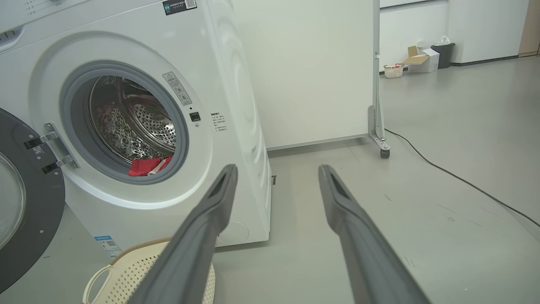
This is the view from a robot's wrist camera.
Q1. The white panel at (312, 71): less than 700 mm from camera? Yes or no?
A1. no

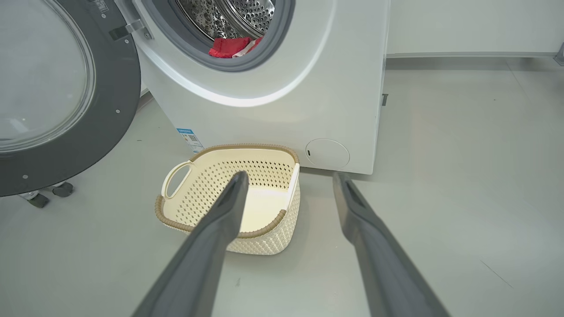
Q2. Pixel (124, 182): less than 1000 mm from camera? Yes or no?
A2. yes

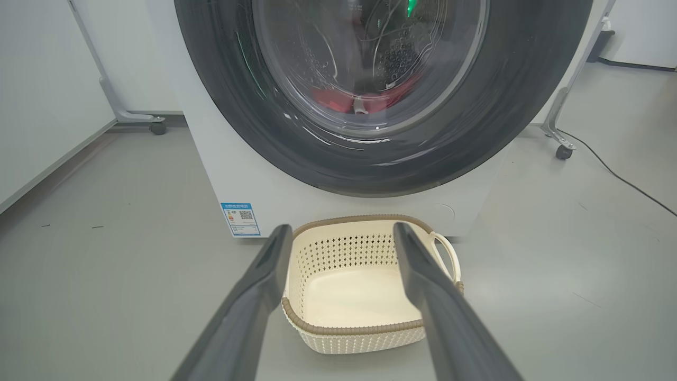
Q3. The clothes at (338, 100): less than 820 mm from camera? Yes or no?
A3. yes

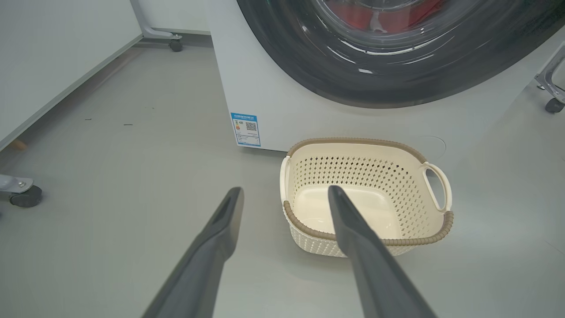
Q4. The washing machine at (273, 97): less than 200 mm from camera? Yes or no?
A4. no

